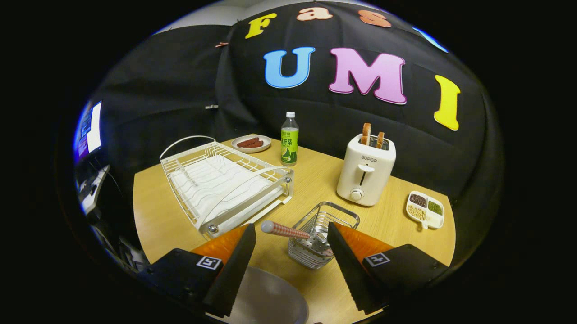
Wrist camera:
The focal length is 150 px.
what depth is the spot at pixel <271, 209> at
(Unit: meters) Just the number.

0.320

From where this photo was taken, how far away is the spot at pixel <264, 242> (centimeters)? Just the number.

23.9

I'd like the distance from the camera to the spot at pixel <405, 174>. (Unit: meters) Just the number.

0.540

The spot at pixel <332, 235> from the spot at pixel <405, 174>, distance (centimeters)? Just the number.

63.9

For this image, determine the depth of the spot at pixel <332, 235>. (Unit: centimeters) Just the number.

12.4

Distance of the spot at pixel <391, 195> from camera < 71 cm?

yep

